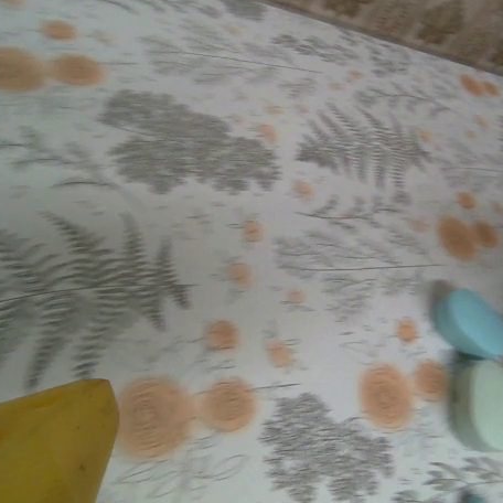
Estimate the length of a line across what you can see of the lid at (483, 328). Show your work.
Actual span ≈ 5.4 cm
Opposite edges: (460, 289), (499, 355)
Span in pixels = √((499 − 460)² + (355 − 289)²) = 77 px
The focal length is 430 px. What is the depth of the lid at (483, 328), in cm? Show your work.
Distance = focal length × actual span ÷ span in pixels = 430 × 5.4 ÷ 77 = 30.2 cm
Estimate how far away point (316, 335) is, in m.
0.28
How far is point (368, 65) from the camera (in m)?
0.47
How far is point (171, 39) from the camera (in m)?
0.36
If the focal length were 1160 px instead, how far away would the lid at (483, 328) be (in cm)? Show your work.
Distance = focal length × actual span ÷ span in pixels = 1160 × 5.4 ÷ 77 = 81.4 cm
